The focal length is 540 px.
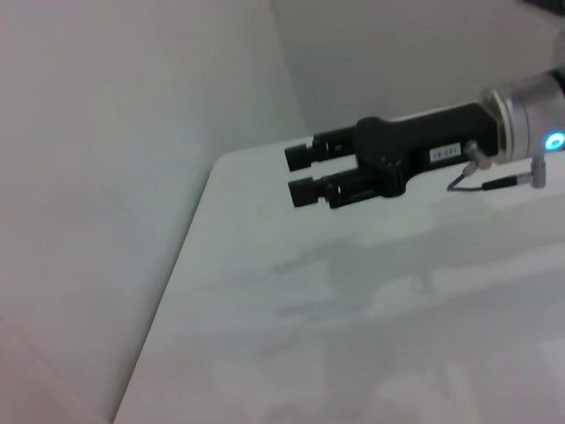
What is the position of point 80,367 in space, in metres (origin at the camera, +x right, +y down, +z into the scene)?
(-0.148, 0.117, 0.411)

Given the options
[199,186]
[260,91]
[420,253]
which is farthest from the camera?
[260,91]

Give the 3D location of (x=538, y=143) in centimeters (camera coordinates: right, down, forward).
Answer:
(16.5, -4.4, 34.0)

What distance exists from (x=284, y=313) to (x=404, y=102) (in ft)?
2.20

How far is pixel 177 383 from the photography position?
1.444 ft

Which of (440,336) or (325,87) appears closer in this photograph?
(440,336)

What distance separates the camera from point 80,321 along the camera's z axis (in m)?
0.42

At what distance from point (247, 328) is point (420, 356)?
0.15 m

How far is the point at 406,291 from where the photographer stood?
17.45 inches

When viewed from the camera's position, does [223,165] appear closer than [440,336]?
No

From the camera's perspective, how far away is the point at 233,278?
0.52 meters

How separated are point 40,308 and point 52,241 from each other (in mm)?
49

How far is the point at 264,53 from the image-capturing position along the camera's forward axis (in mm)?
874

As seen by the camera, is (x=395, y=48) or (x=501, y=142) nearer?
(x=501, y=142)

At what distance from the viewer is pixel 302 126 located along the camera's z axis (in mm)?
1043

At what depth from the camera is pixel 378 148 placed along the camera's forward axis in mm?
356

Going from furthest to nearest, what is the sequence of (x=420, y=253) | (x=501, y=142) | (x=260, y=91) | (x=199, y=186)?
(x=260, y=91), (x=199, y=186), (x=420, y=253), (x=501, y=142)

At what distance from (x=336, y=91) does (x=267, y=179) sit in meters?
0.45

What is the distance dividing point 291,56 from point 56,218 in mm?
684

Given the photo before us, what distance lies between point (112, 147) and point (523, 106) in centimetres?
32.9

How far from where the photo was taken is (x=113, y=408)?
0.44m

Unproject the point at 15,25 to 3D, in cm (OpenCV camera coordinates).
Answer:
(-18.4, -13.4, 38.4)

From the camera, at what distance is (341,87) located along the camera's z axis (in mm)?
1017
